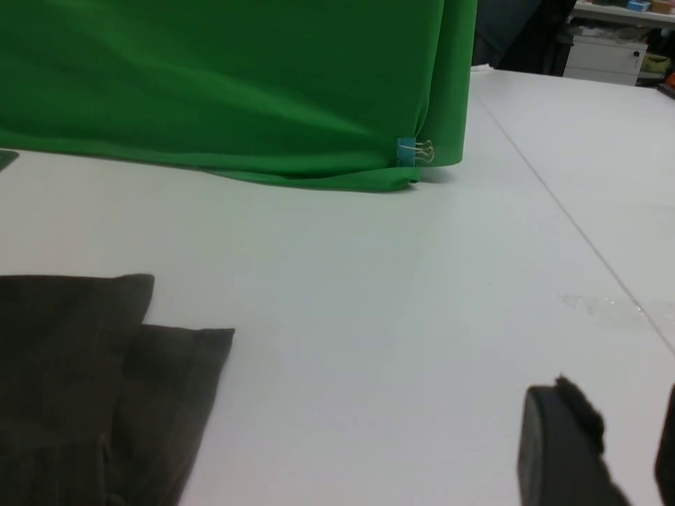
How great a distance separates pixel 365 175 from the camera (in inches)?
25.63

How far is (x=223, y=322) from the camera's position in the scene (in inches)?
16.56

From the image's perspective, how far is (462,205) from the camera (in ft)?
2.073

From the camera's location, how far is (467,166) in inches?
28.82

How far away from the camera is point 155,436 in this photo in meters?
0.328

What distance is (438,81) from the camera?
25.22 inches

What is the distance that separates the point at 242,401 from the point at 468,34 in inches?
17.50

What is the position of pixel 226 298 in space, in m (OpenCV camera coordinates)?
(-0.076, 0.031, 0.446)

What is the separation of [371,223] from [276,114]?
15.5cm

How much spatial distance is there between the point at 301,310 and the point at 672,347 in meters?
0.263

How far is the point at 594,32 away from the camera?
301.5 centimetres

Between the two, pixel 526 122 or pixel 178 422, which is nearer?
pixel 178 422

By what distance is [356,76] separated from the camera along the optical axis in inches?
24.60

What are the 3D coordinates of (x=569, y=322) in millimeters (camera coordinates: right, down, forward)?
(169, 51, 454)

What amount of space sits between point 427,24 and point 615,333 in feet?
1.099

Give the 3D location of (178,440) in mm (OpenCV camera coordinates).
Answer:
(-79, 94, 325)

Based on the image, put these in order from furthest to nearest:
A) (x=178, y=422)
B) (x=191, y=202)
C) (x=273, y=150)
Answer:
(x=273, y=150) → (x=191, y=202) → (x=178, y=422)

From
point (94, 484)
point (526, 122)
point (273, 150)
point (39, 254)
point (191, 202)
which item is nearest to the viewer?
point (94, 484)

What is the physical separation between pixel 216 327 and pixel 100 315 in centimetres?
7.1

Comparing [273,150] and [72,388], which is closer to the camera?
[72,388]

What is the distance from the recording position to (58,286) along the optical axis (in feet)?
1.442

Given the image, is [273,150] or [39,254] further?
[273,150]

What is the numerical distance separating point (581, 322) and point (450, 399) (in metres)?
0.146
